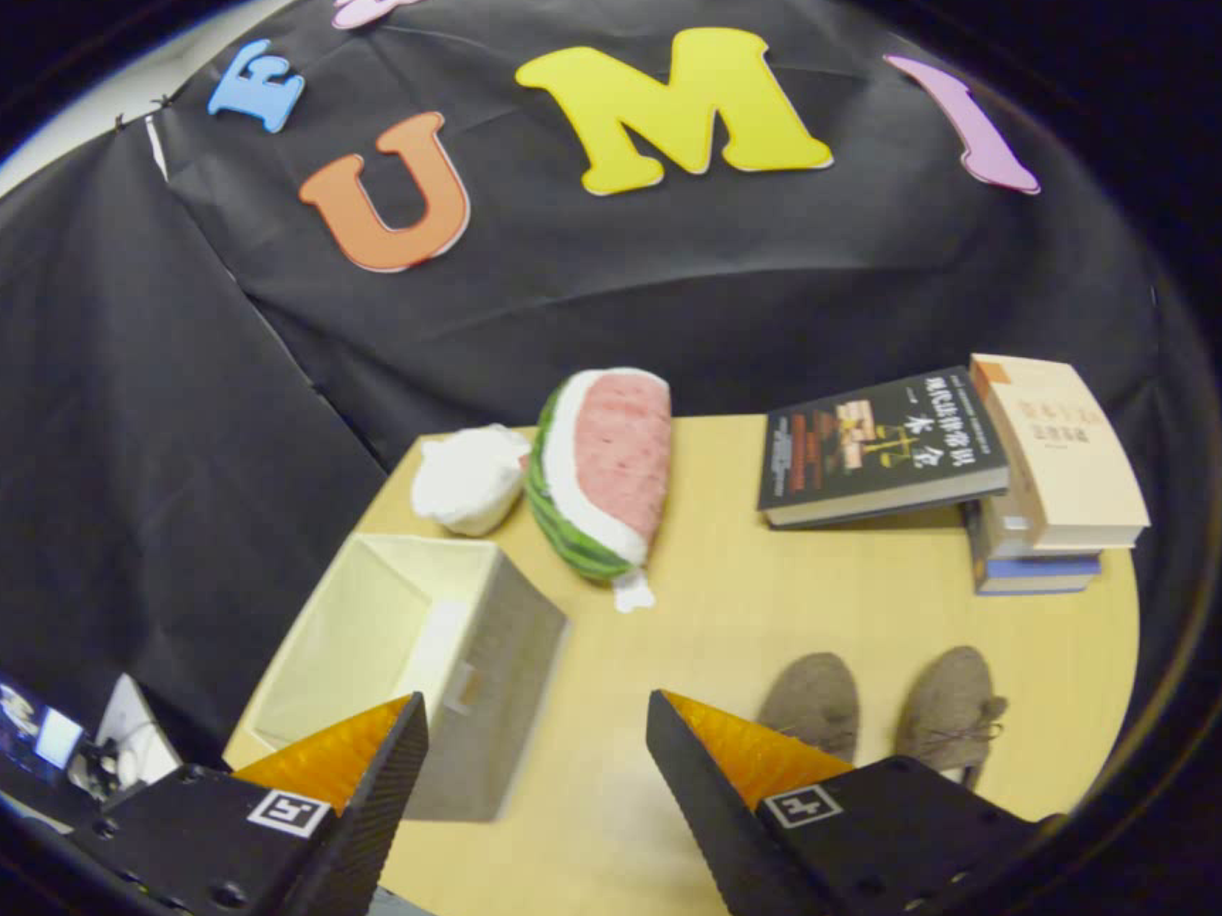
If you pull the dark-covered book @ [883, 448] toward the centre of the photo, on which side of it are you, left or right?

left

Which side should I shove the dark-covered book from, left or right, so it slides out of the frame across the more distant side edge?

right

